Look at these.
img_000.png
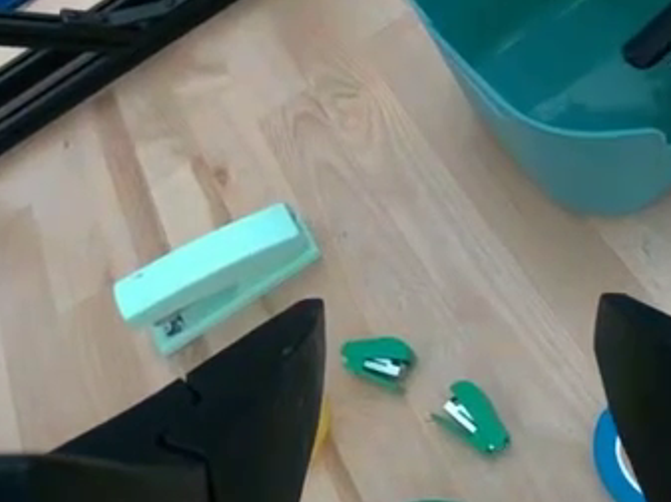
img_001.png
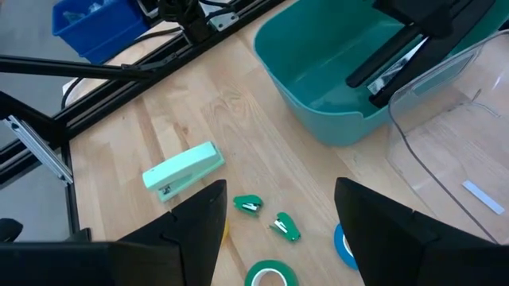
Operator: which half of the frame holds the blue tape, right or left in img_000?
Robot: right
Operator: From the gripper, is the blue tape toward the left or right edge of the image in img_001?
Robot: right
